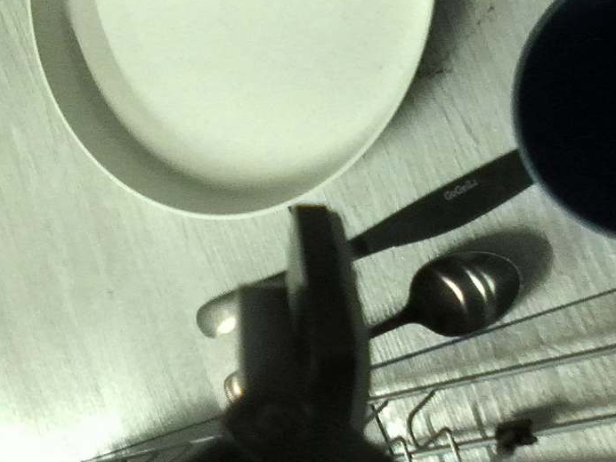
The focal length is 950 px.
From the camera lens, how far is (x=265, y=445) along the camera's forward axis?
0.105m

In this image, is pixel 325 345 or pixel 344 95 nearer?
pixel 325 345

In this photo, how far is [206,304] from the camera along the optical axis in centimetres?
56.2

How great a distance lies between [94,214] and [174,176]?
0.074 meters

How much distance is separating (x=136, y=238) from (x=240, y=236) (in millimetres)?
74

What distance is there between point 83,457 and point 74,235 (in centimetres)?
15.0

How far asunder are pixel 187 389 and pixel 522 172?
0.792ft

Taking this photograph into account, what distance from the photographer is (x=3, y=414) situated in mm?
656

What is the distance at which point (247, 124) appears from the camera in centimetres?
52.8

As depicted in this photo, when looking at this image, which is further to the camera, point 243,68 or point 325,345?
point 243,68

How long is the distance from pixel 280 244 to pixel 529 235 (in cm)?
13.5

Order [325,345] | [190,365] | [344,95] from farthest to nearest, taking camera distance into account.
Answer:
[190,365] > [344,95] > [325,345]

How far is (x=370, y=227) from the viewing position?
0.506 m

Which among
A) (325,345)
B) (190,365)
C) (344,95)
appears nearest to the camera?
(325,345)

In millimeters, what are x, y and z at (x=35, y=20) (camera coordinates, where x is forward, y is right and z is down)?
(555, -161, -124)

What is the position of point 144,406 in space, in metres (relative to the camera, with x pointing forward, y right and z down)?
(0.596, -0.103, 0.110)

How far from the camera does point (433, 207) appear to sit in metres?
0.488

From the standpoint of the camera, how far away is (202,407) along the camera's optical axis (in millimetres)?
575

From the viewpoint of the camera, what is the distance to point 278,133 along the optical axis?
20.45 inches

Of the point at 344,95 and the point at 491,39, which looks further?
the point at 344,95

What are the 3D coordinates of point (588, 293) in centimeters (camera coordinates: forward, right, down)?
(46.4, 13.0, 2.9)

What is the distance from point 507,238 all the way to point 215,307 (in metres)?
0.176

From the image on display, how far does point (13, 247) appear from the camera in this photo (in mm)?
626
